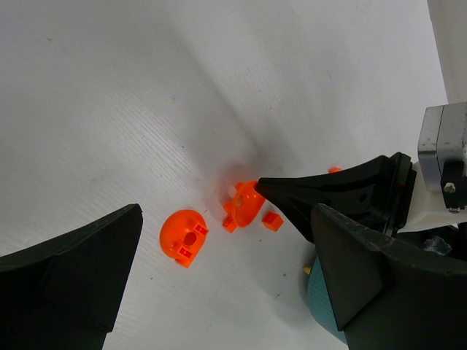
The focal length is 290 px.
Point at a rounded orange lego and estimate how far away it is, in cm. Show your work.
Location: (184, 231)
Endpoints: (168, 256), (198, 213)
Apparent span = √((198 − 168)² + (256 − 213)²) = 52 px
Actual span ≈ 4.7 cm
Distance from the camera = focal length × actual span ÷ apparent span = 290 × 4.7 ÷ 52 = 26.2 cm
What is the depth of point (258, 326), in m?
0.347
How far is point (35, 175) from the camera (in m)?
0.190
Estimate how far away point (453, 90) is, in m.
0.578
